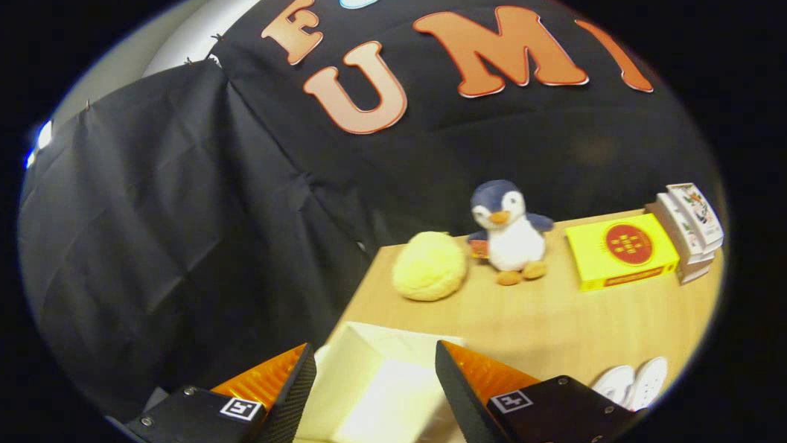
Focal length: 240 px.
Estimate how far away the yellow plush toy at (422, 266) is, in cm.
48.3
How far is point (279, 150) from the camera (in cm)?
87.4
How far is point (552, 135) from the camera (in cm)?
39.8
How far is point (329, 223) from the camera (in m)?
0.98
